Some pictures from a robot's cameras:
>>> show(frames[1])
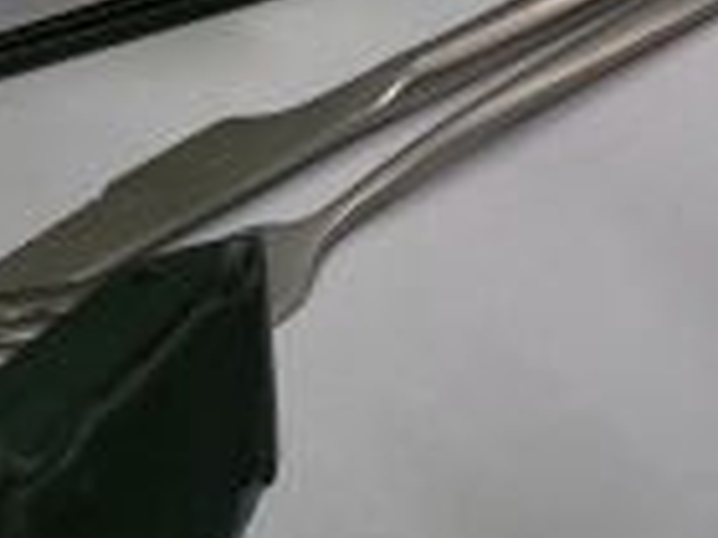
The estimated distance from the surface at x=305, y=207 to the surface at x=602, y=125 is 5.4cm.
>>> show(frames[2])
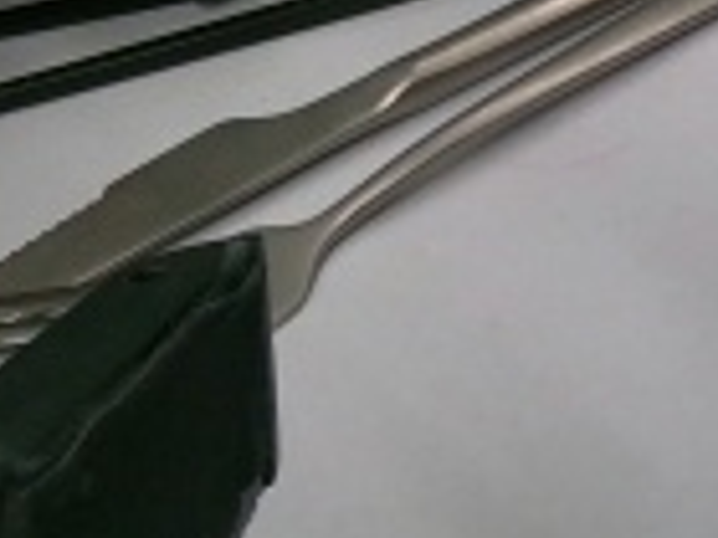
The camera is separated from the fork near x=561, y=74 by 19.9cm.
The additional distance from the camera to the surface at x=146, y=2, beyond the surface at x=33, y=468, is 18.6cm.
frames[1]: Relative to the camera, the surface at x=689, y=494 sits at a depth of 14.7cm.
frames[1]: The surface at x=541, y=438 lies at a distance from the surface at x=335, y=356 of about 3.7cm.
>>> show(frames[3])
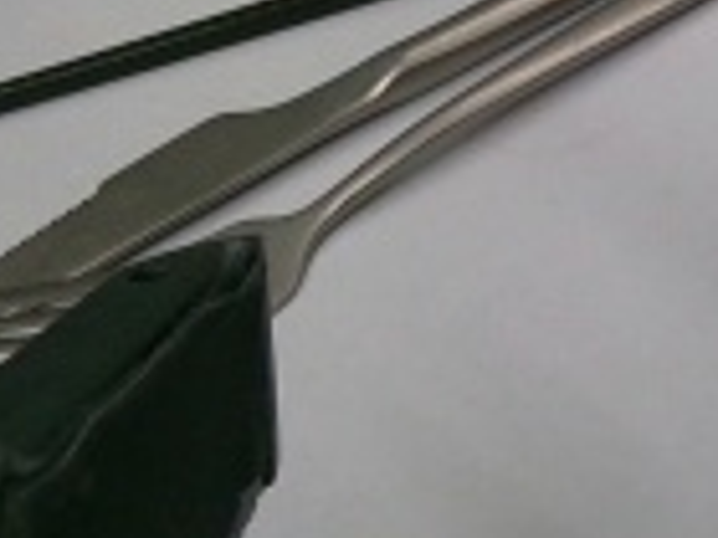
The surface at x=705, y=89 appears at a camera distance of 18.7cm.
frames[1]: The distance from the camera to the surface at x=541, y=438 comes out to 16.1cm.
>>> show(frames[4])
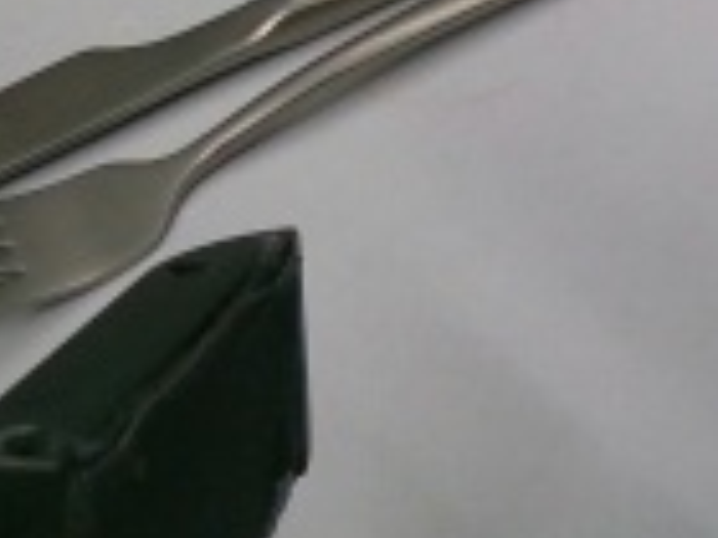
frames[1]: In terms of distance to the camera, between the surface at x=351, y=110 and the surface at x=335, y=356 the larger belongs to the surface at x=351, y=110.
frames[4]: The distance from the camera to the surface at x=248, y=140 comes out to 18.9cm.
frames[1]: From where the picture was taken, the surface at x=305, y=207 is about 20.3cm away.
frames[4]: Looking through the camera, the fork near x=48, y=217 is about 18.5cm away.
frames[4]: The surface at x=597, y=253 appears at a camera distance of 15.8cm.
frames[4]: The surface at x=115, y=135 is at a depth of 19.7cm.
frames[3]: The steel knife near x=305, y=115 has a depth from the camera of 21.1cm.
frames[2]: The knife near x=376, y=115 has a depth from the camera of 20.7cm.
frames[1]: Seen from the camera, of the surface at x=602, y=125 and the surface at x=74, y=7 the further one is the surface at x=74, y=7.
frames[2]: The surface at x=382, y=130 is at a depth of 20.9cm.
